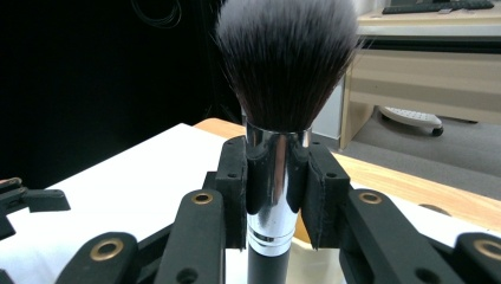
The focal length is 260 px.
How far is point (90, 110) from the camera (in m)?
1.233
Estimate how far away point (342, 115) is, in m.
1.476
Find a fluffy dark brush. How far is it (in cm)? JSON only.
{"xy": [287, 39], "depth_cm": 6.3}
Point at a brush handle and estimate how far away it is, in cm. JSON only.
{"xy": [266, 271], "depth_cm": 11.6}
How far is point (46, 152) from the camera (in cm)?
112.6
